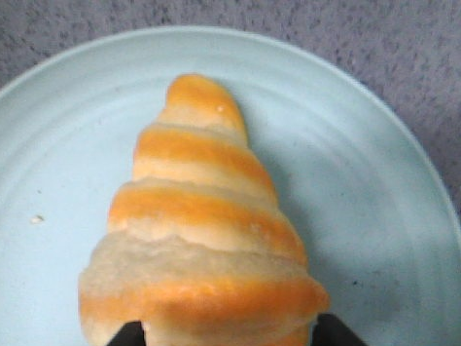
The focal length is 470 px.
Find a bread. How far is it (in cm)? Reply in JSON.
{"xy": [199, 258], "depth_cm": 14.6}
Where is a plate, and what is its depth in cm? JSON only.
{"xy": [16, 194], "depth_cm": 20.1}
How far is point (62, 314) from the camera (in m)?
0.19
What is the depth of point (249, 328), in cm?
14.4
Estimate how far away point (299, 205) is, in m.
0.20
